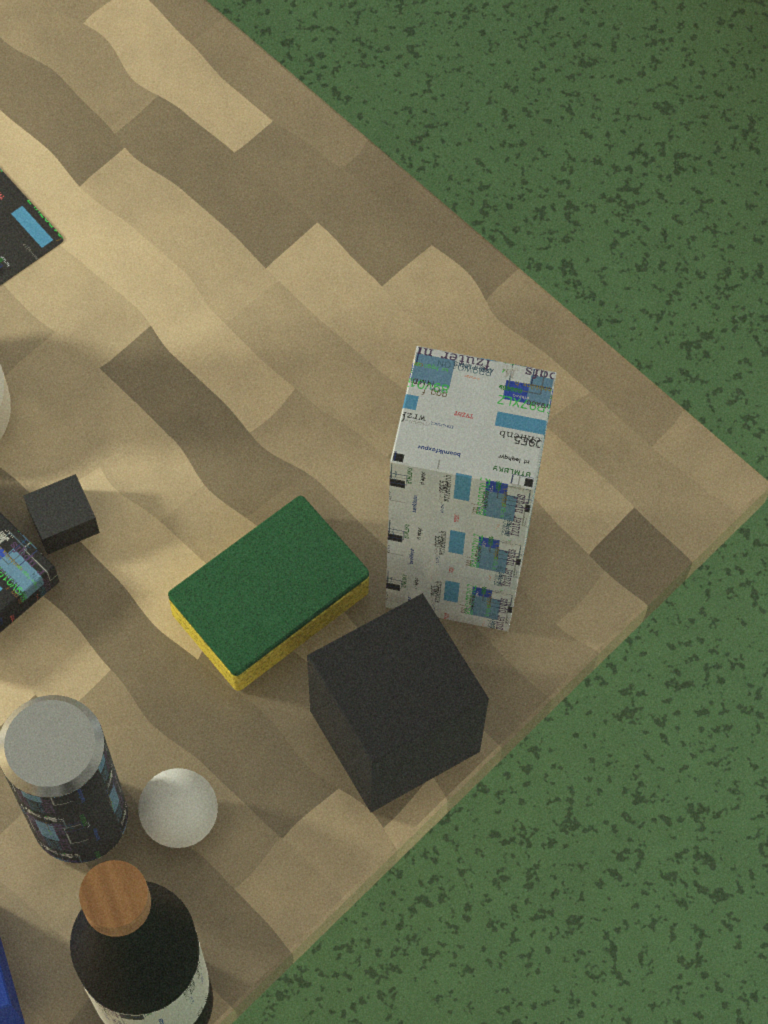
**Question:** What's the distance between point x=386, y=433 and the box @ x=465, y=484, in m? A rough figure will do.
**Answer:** Around 0.2 m

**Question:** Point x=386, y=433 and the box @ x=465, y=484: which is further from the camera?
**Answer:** Point x=386, y=433

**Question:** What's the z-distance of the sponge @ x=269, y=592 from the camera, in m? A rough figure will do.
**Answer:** Around 1.2 m

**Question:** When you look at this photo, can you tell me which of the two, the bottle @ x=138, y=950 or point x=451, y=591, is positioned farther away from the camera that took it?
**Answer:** Point x=451, y=591

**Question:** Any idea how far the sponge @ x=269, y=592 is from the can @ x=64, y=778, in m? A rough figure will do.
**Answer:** Around 0.2 m

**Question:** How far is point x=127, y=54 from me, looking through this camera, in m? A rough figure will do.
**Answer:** Around 1.4 m

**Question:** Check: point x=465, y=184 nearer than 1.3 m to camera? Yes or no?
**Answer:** No

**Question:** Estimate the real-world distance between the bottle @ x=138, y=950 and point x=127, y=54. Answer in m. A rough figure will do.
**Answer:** Around 0.6 m

